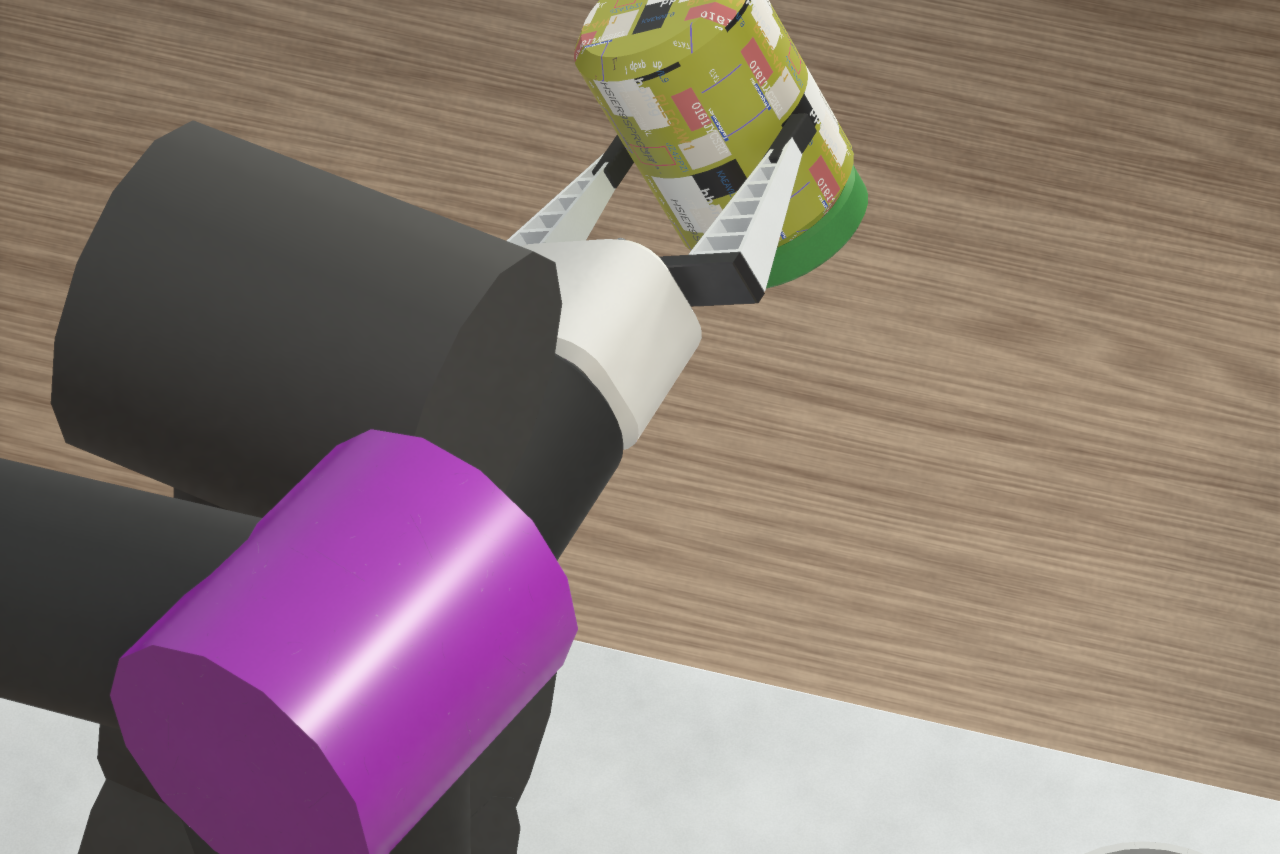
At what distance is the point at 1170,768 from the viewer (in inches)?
103.57

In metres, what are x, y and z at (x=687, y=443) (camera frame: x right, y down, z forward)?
(0.031, 0.011, 2.793)

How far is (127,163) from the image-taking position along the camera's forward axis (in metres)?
2.945

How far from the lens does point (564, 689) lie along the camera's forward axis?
5.488 ft

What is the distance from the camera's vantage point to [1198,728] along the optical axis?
104.41 inches

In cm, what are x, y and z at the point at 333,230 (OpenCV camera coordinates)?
(-8.5, -5.5, 120.6)

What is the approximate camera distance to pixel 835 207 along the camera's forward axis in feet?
5.039

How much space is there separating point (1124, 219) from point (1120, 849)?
1.486 m

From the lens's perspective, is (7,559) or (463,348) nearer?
(7,559)

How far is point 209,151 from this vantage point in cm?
122.9

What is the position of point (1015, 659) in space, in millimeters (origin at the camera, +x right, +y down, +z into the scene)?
(233, 144, 2683)

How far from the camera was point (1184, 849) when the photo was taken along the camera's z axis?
1.494 m

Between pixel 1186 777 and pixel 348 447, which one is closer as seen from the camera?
pixel 348 447

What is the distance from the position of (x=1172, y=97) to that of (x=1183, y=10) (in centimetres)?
9.1

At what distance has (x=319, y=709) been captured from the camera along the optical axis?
995mm

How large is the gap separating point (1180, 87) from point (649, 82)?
1.593 m

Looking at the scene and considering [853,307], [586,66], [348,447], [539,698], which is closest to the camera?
[348,447]

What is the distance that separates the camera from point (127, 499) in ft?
3.498

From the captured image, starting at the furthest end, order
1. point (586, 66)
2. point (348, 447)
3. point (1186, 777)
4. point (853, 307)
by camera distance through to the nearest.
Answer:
point (853, 307), point (1186, 777), point (586, 66), point (348, 447)

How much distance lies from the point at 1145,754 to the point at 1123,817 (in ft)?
3.298

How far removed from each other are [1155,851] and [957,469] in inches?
51.07

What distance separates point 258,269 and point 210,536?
0.553 ft

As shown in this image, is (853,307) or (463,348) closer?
(463,348)
